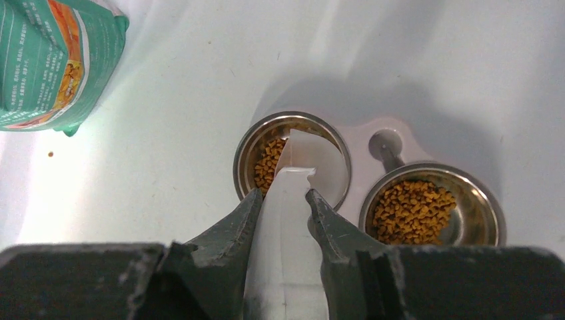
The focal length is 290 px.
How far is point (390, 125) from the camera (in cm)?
29.4
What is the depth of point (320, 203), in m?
0.118
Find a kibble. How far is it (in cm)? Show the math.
Location: (412, 216)
Endpoints: (375, 212), (449, 212)
Size in the image = 449 - 375 = 74 px
Real size ≈ 8.0 cm
Distance from the camera = focal length * real size / size in the image = 290 * 8.0 / 74 = 31.4 cm
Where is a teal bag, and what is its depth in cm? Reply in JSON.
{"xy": [63, 35], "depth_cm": 30.1}
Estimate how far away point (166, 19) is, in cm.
41.9
